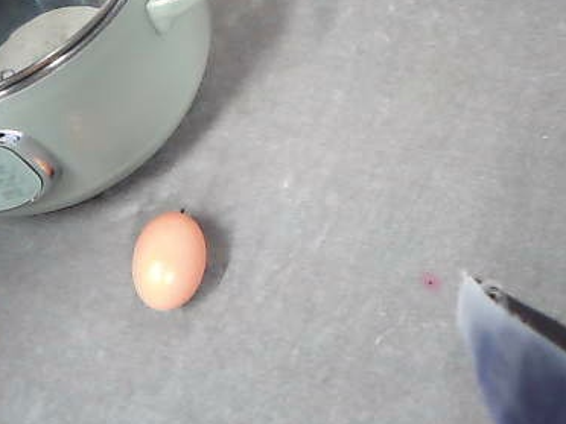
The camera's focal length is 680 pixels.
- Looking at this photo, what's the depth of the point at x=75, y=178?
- It's 0.394 m away.
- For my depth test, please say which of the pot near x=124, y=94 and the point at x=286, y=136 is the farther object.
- My answer is the point at x=286, y=136.
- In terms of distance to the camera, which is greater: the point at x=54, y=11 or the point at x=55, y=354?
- the point at x=54, y=11
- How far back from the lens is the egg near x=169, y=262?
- 0.385 m.
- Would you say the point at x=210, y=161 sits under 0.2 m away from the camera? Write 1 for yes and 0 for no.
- 0
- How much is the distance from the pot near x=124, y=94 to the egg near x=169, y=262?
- They're about 0.097 m apart.
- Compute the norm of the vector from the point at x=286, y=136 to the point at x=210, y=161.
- That's roughly 0.053 m.
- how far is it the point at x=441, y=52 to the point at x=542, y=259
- 0.151 m
